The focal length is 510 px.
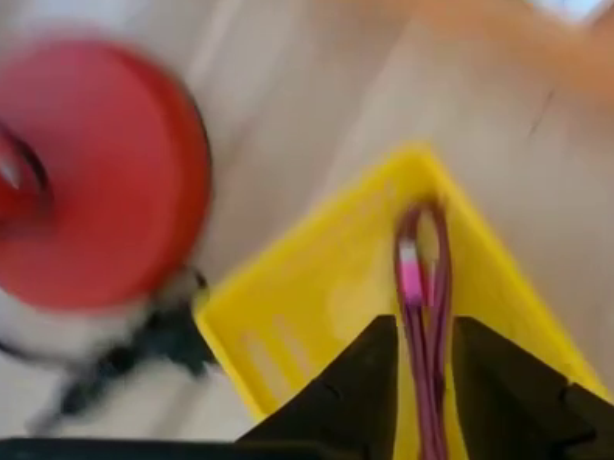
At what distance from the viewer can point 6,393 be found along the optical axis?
0.297 m

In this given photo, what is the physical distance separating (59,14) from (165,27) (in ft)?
0.227

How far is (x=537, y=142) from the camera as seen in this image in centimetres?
21.0

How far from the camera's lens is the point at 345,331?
213 millimetres

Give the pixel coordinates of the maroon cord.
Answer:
(418, 324)

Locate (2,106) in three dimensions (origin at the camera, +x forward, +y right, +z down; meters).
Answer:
(0.269, -0.150, -0.061)

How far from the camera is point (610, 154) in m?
0.199

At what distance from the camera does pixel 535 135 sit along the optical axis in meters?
0.210

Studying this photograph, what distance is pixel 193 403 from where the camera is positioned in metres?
0.266

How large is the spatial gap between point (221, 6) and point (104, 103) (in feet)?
0.249

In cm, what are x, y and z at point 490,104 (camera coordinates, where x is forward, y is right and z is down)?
(21.7, 8.1, -5.5)

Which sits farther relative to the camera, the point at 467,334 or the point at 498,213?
the point at 498,213

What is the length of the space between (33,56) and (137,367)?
0.161 metres

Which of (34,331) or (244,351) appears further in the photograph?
(34,331)

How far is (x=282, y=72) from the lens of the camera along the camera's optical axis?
25.3 cm

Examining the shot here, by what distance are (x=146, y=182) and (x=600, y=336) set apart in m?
0.211

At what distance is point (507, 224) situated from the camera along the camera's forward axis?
8.38 inches

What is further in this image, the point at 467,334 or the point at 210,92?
the point at 210,92
